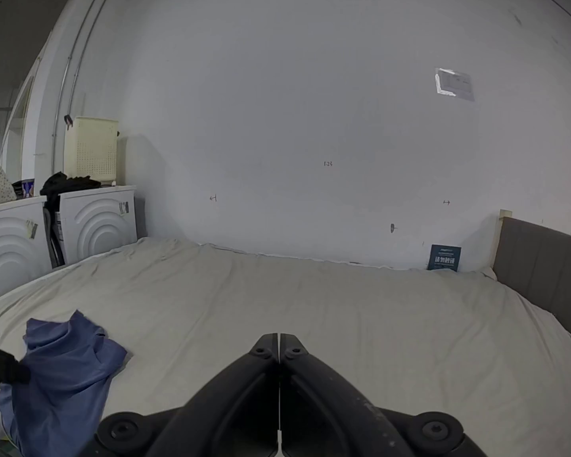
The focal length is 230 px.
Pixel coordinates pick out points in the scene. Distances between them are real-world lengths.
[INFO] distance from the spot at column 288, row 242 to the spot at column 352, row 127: 66.5 centimeters
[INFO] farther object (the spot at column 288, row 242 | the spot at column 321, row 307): The spot at column 288, row 242
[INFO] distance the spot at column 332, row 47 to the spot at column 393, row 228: 99.9 centimeters
